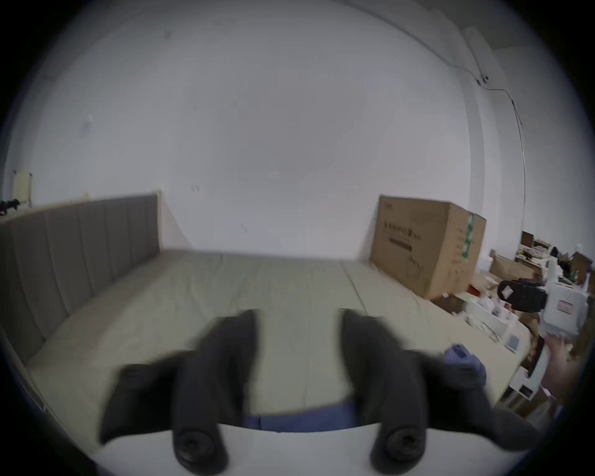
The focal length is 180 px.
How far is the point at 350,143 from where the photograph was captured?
3.470ft

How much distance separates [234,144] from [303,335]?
41.69 inches

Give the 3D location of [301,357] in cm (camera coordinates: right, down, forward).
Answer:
(0.9, 29.9, 38.2)

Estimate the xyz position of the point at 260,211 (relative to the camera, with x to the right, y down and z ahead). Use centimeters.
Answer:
(-23.2, -16.9, 106.8)

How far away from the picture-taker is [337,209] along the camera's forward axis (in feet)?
3.80

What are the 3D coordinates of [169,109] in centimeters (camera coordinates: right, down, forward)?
(-86.6, -87.3, 76.1)

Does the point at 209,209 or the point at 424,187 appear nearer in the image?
the point at 209,209

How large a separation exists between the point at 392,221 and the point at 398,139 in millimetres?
691

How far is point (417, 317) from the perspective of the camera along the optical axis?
558 mm

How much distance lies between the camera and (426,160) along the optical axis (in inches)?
46.26

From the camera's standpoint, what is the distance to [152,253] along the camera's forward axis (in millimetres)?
828

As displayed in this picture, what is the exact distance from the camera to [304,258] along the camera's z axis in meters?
1.15

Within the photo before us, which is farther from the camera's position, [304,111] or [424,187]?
[424,187]

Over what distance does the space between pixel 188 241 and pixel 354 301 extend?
103.9 cm

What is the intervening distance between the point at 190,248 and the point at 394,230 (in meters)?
1.34

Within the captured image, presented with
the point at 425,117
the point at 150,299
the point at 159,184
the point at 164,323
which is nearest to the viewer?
the point at 164,323

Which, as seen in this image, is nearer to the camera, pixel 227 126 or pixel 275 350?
pixel 275 350

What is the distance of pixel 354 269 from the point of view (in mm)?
1051

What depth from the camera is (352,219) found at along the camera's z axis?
3.913ft

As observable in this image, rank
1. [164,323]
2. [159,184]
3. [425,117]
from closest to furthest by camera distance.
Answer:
[164,323] → [159,184] → [425,117]

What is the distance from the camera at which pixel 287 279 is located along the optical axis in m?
0.82

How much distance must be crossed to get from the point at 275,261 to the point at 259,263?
4.00 inches

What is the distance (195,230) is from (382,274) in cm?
121.9
